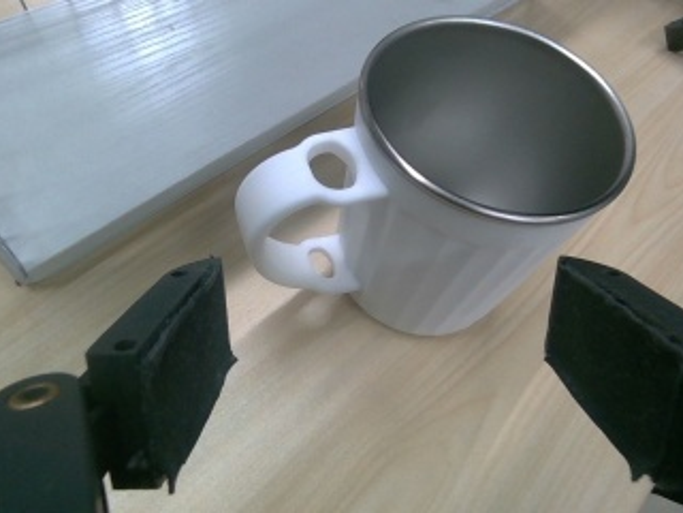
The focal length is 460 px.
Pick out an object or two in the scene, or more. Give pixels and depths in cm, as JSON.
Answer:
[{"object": "mug", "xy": [466, 246], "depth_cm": 13.5}]

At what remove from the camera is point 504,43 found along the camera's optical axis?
157mm

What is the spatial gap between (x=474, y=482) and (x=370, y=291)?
86mm

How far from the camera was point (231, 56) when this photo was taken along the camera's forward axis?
26.4cm

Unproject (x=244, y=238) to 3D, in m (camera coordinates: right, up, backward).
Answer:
(-0.032, 0.006, -0.153)

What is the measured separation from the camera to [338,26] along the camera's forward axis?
11.42 inches

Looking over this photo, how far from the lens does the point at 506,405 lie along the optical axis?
200 millimetres

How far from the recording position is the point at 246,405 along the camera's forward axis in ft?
0.615

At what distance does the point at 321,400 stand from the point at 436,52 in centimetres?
13.9

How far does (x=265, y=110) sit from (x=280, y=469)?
176 millimetres

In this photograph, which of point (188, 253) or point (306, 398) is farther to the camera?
point (188, 253)

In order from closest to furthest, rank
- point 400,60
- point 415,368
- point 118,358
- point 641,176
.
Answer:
point 118,358 < point 400,60 < point 415,368 < point 641,176

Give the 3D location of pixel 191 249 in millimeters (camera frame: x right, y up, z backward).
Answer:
(-71, 3, -217)

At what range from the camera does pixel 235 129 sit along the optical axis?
23.8 centimetres

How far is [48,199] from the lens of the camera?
0.671 feet

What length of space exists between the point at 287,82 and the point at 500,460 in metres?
0.217

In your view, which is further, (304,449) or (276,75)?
(276,75)

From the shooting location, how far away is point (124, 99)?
23.9cm
